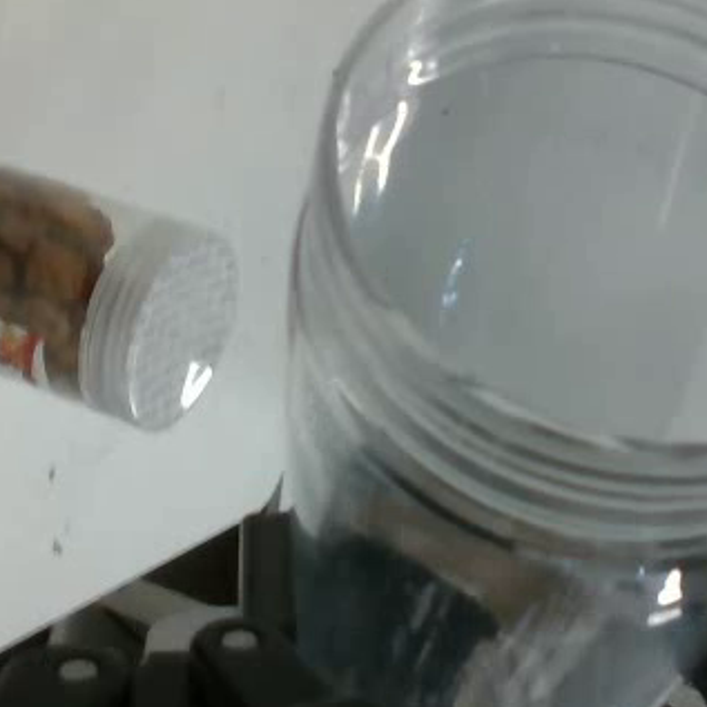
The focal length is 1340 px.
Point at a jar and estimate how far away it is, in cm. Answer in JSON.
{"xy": [97, 299], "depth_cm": 38.7}
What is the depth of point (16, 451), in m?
0.58
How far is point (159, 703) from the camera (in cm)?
14.1
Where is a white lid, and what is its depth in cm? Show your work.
Pixel: (168, 288)
Opposite edges: (120, 416), (194, 231)
Size in the image = sqrt((194 - 120)^2 + (416 - 231)^2) = 199 px
True size ≈ 5.8 cm
Distance from the camera = focal length * true size / size in the image = 1340 * 5.8 / 199 = 39.1 cm
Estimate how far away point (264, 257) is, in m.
0.75
